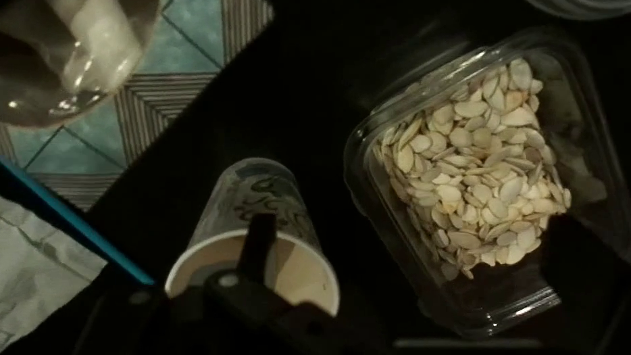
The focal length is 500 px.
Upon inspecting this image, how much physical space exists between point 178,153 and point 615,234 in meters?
0.291

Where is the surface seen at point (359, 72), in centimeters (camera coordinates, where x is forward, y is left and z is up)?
(31.6, -2.8, 6.7)

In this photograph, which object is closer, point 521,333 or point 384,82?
point 384,82

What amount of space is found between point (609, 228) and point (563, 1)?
0.173 meters

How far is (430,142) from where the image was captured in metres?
0.301

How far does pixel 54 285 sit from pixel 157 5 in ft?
0.908

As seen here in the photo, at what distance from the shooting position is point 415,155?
0.304 meters

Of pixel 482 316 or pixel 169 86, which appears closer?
pixel 169 86

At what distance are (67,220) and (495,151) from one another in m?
0.292

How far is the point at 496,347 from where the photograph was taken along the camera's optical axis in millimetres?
97

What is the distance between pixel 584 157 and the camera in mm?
304

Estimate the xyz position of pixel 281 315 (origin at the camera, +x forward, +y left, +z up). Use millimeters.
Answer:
(96, 7, -27)

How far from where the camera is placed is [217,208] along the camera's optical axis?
271 millimetres

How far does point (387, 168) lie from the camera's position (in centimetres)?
30.4

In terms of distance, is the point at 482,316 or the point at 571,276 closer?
the point at 571,276

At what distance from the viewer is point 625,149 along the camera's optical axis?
1.183 ft

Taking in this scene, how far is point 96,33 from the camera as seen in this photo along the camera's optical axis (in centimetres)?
21.3
